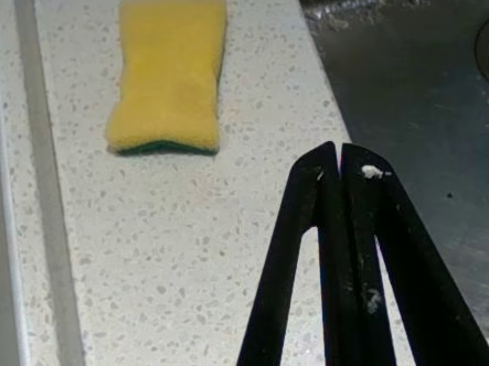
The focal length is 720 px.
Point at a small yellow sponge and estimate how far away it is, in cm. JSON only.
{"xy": [171, 25], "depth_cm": 38.9}
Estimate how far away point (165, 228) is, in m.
0.360
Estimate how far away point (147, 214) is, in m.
0.364
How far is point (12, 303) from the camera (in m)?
0.298
